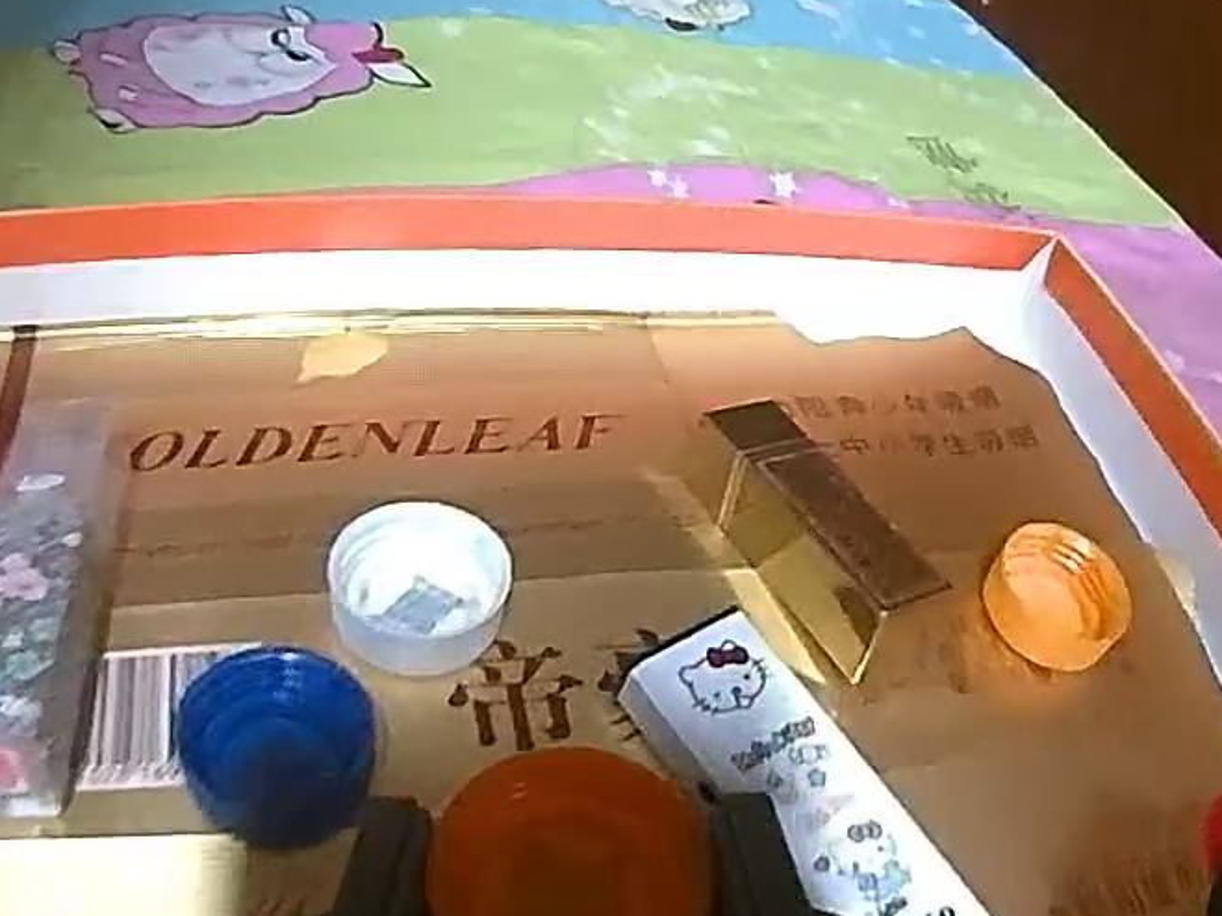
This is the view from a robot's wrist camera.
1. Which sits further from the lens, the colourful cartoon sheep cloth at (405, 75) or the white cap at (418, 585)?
The colourful cartoon sheep cloth.
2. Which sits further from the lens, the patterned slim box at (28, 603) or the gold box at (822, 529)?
The gold box.
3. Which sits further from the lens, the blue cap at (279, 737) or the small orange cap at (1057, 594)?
The small orange cap.
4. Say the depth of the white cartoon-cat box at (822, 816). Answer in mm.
168 millimeters.
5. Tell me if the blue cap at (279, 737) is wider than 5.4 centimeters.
No.
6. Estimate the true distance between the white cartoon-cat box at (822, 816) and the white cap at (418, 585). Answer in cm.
7.5 centimeters.
